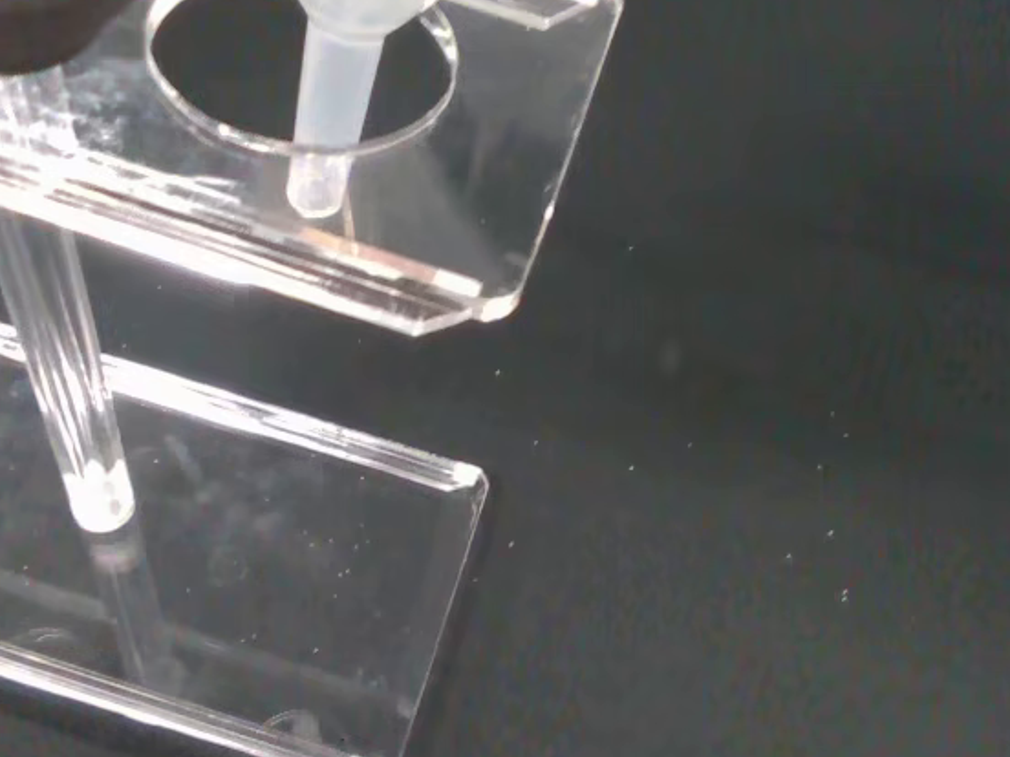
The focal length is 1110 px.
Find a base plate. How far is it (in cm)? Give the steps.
Position in the image: (262, 615)
Endpoints: (91, 702), (188, 382)
Size in the image = sqrt((188 - 91)^2 + (702 - 382)^2) = 334 px
Real size ≈ 9.9 cm
Distance from the camera = focal length * real size / size in the image = 1110 * 9.9 / 334 = 32.9 cm
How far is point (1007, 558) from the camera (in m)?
0.346
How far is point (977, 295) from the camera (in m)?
0.412
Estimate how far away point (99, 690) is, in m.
0.285
